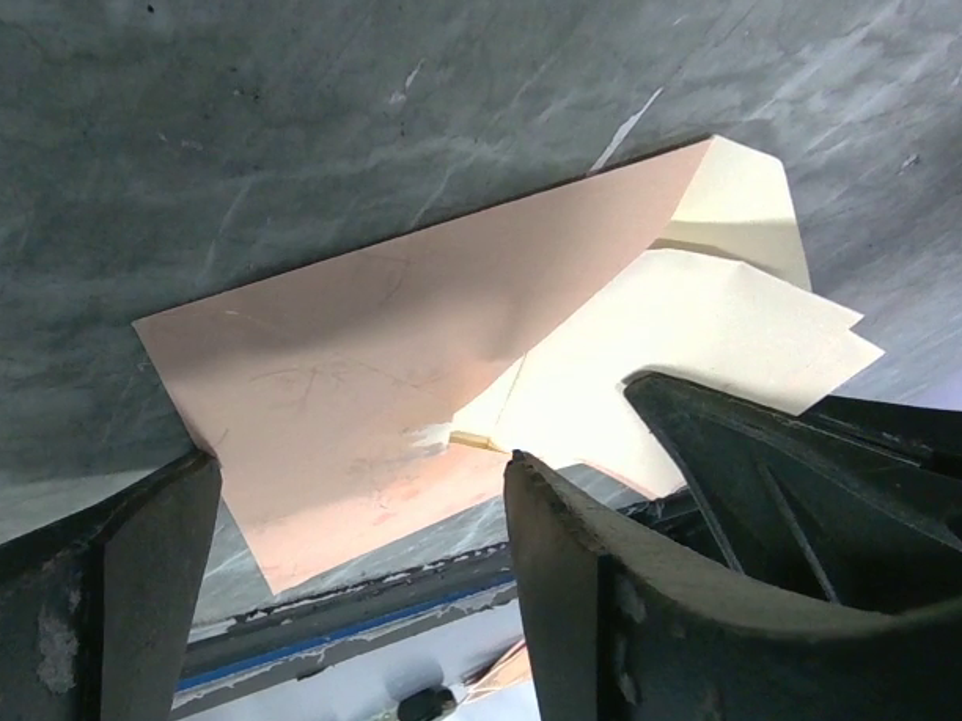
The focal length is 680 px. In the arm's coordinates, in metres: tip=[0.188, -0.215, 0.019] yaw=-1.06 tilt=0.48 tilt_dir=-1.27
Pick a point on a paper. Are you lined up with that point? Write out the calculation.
Paper: at (323, 365)
Spot straight below the gripper: (331, 413)
Offset right in the image ≈ 0.000 m
Offset up in the image ≈ 0.020 m
Image right, in the arm's axes = (cos(yaw), sin(yaw)) = (cos(-1.06), sin(-1.06)) = (0.489, -0.872)
Image up, in the arm's axes = (-sin(yaw), cos(yaw)) = (0.872, 0.489)
Move = offset right × image right + offset up × image up = 0.000 × (0.489, -0.872) + 0.020 × (0.872, 0.489) = (0.017, 0.010) m
Target = tip + move = (0.188, -0.215) + (0.017, 0.010) = (0.205, -0.205) m
Distance to move = √(0.017² + 0.010²) = 0.01972 m
Lined up (within 0.02 m)? 0.01972 < 0.02, so yes
